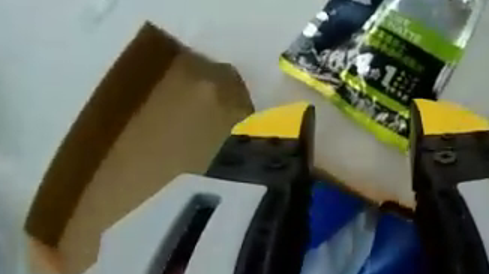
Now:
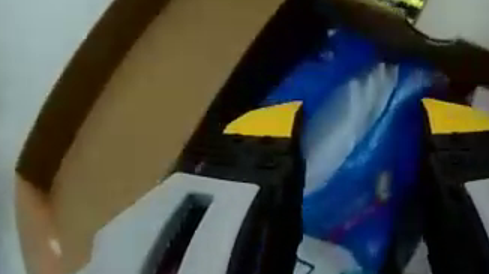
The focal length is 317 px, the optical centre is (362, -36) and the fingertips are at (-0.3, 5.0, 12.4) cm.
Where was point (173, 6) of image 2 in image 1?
[156, 97]
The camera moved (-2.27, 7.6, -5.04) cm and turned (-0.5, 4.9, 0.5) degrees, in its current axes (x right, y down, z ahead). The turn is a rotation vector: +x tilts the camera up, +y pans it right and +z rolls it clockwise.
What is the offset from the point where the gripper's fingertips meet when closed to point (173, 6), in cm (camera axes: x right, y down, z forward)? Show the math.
Same point in image 1: (156, 97)
Lens distortion: too large to triangulate
Depth by eye ≈ 23.2 cm
Right of the camera ≈ -16.0 cm
Down from the camera ≈ 3.6 cm
From the fingertips = (right, down, depth) − fingertips = (-16.0, 3.6, 23.2) − (-0.3, 5.0, 12.4) = (-15.7, -1.4, 10.8) cm
Is that point where the fingertips would close? no
